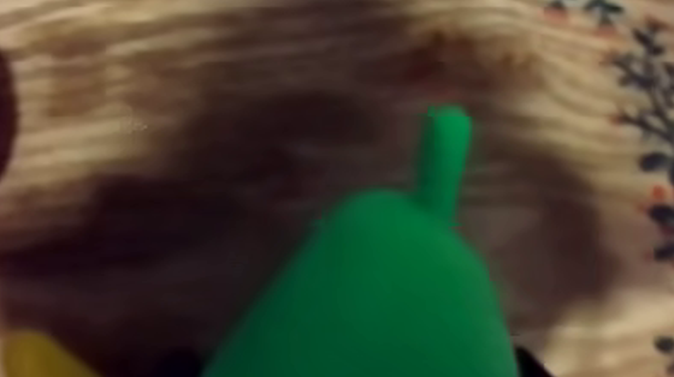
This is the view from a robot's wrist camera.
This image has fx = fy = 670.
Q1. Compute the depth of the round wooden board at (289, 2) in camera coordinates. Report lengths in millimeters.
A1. 131 millimeters

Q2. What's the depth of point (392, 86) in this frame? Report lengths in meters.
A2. 0.139 meters

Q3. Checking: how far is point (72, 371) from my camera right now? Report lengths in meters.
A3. 0.132 meters

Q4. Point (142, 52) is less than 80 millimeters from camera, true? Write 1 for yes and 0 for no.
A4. 0

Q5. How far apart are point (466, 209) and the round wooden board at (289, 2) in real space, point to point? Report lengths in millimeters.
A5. 61 millimeters

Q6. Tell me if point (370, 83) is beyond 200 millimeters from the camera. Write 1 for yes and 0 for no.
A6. 0

